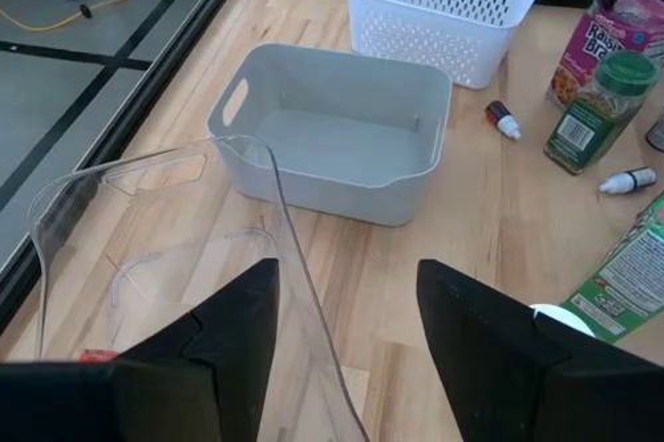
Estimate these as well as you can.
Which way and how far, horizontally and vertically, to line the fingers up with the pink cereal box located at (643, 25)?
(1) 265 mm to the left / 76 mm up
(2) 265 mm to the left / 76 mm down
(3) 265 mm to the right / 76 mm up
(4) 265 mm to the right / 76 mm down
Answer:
3
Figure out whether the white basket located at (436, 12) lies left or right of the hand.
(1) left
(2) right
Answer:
2
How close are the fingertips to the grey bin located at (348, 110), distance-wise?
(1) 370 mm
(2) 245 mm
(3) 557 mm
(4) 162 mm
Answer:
1
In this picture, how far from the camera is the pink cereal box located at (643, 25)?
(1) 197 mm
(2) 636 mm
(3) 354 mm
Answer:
3
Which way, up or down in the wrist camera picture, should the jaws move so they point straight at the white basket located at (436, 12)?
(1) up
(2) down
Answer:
1
